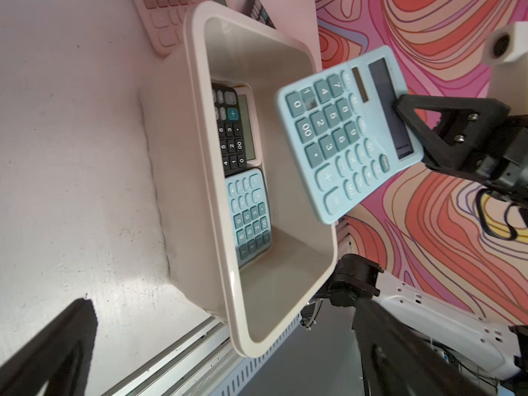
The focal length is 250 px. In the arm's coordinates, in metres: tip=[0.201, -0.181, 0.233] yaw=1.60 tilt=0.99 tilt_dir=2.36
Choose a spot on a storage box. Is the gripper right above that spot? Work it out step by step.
Storage box: pixel (255, 48)
Going straight down, the gripper lands at: (72, 253)
Error right in the image ~ 0.125 m
Error up in the image ~ 0.204 m
Image right, in the arm's axes = (cos(yaw), sin(yaw)) = (cos(1.60), sin(1.60)) = (-0.029, 1.000)
Image up, in the arm's axes = (-sin(yaw), cos(yaw)) = (-1.000, -0.029)
Move = error right * image right + error up * image up = 0.125 * (-0.029, 1.000) + 0.204 * (-1.000, -0.029) = (-0.208, 0.119) m
Target = tip + move = (0.201, -0.181) + (-0.208, 0.119) = (-0.007, -0.062) m
Distance to move = sqrt((-0.208)**2 + 0.119**2) = 0.240 m
Lined up (within 0.02 m)? 0.240 >= 0.02, so no
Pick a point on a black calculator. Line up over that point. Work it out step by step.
Black calculator: pixel (231, 131)
Going straight down, the gripper lands at: (72, 253)
Error right in the image ~ 0.167 m
Error up in the image ~ 0.142 m
Image right, in the arm's axes = (cos(yaw), sin(yaw)) = (cos(1.60), sin(1.60)) = (-0.029, 1.000)
Image up, in the arm's axes = (-sin(yaw), cos(yaw)) = (-1.000, -0.029)
Move = error right * image right + error up * image up = 0.167 * (-0.029, 1.000) + 0.142 * (-1.000, -0.029) = (-0.147, 0.163) m
Target = tip + move = (0.201, -0.181) + (-0.147, 0.163) = (0.054, -0.018) m
Distance to move = sqrt((-0.147)**2 + 0.163**2) = 0.219 m
Lined up before the move (within 0.02 m)? 0.219 >= 0.02, so no
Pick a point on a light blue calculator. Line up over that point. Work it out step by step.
Light blue calculator: pixel (353, 144)
Going straight down, the gripper lands at: (72, 253)
Error right in the image ~ 0.167 m
Error up in the image ~ 0.096 m
Image right, in the arm's axes = (cos(yaw), sin(yaw)) = (cos(1.60), sin(1.60)) = (-0.029, 1.000)
Image up, in the arm's axes = (-sin(yaw), cos(yaw)) = (-1.000, -0.029)
Move = error right * image right + error up * image up = 0.167 * (-0.029, 1.000) + 0.096 * (-1.000, -0.029) = (-0.101, 0.164) m
Target = tip + move = (0.201, -0.181) + (-0.101, 0.164) = (0.100, -0.017) m
Distance to move = sqrt((-0.101)**2 + 0.164**2) = 0.193 m
Lined up before the move (within 0.02 m)? 0.193 >= 0.02, so no
